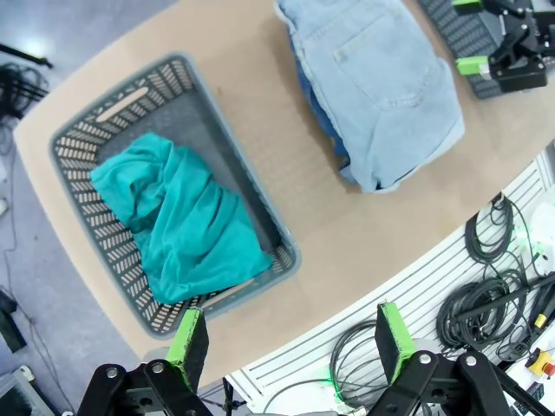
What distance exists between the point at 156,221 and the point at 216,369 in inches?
11.55

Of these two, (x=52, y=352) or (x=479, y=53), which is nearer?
(x=479, y=53)

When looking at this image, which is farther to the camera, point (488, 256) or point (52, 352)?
point (52, 352)

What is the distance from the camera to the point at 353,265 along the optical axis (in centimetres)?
50.3

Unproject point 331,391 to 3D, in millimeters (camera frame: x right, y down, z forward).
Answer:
(130, 428, 652)

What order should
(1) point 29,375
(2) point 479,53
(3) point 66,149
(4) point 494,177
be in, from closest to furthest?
(3) point 66,149
(2) point 479,53
(4) point 494,177
(1) point 29,375

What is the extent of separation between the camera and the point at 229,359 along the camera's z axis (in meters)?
0.50

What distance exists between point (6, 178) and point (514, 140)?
2006mm

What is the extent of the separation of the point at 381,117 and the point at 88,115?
380 mm

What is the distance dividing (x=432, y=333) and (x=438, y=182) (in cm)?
41.9

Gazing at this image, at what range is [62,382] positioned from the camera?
4.269 ft

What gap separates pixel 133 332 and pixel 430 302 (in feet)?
2.13

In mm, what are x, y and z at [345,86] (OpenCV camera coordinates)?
(89, -159, 382)

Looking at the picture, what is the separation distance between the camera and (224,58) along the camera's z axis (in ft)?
1.49

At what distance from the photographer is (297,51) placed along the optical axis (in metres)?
0.38

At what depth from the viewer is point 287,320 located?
19.83 inches

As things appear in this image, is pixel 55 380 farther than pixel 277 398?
Yes

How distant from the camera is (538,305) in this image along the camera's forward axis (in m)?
0.71

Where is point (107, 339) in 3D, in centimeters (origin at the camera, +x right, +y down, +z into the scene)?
(-83.0, 63.8, 130.5)

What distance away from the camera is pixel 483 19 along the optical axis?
0.36 m

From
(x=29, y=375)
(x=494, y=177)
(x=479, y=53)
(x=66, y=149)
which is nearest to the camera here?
(x=66, y=149)

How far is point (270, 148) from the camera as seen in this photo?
47.5 cm

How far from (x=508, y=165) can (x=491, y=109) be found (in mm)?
117
